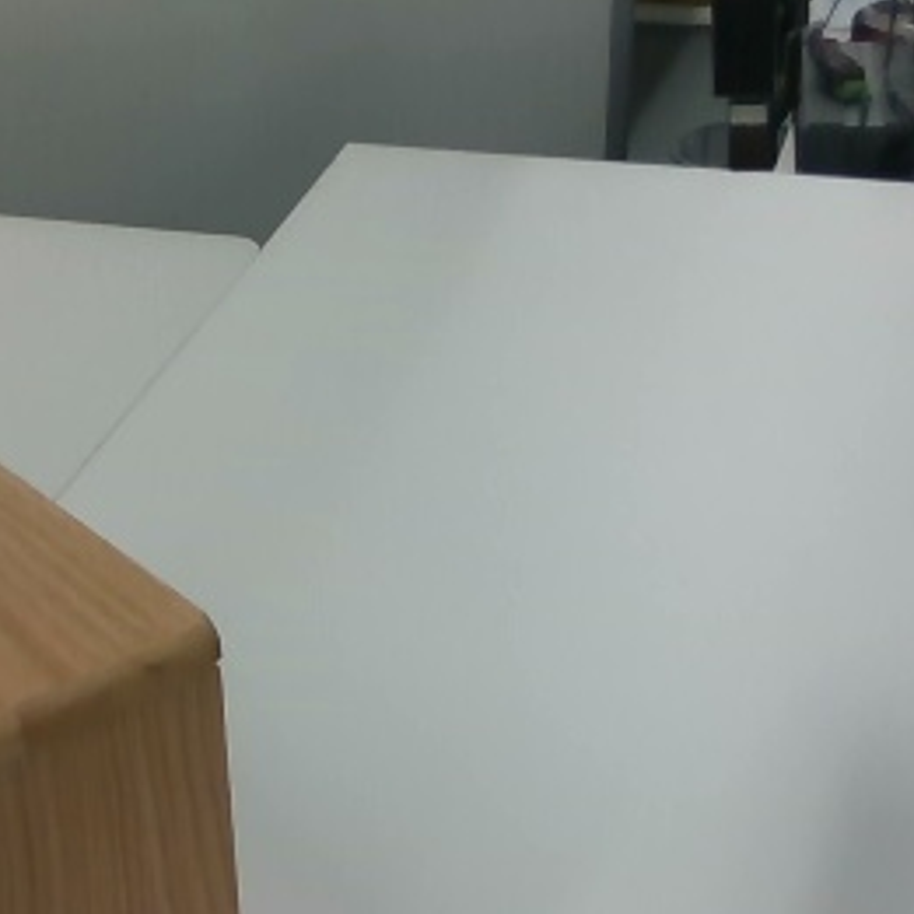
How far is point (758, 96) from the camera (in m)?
0.961
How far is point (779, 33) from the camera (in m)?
0.968
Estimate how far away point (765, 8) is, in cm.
93.2
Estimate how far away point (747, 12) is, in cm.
93.6
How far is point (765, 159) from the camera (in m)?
0.996
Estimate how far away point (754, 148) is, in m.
0.997
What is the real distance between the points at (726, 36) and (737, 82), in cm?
2.4
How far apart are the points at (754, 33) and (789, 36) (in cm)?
3.5
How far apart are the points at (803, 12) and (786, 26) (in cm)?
6.6
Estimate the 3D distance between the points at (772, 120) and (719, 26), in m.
0.065
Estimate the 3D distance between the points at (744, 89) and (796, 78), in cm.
10.2
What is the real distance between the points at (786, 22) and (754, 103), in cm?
3.7
